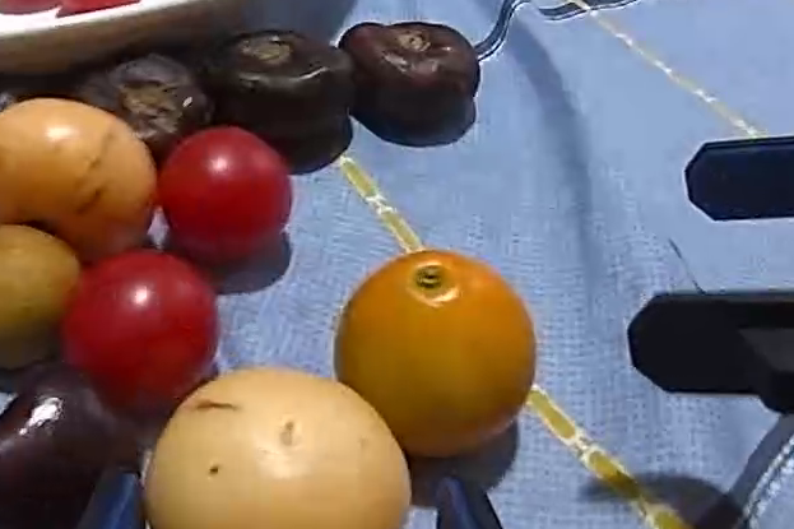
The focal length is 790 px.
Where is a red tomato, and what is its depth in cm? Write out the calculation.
Location: (224, 188)
Edge pixels: (207, 129), (243, 258)
Size in pixels = sqrt((243 - 207)^2 + (258 - 129)^2) = 134 px
Physical size: about 3.0 cm
Depth = focal length * physical size / size in pixels = 790 * 3.0 / 134 = 17.7 cm
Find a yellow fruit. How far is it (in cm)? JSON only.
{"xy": [274, 481], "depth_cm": 11.2}
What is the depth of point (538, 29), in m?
0.249
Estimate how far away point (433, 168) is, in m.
0.212
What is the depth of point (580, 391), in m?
0.160
